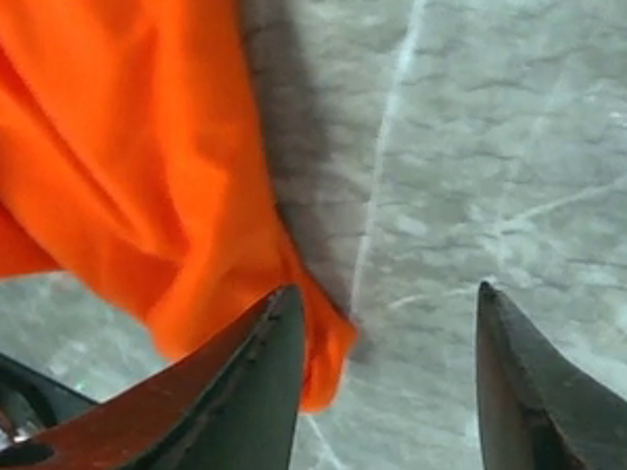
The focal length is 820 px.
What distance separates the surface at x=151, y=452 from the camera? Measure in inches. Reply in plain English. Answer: The surface at x=151, y=452 has a depth from the camera of 3.1 in.
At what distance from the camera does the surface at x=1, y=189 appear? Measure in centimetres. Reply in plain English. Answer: The z-distance from the camera to the surface at x=1, y=189 is 27.9 cm.
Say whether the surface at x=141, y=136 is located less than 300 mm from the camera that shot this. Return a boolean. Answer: true
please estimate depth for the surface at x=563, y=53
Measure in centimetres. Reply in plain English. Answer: Looking through the camera, the surface at x=563, y=53 is about 15.8 cm away.
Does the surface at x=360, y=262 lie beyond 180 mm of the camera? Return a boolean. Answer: true
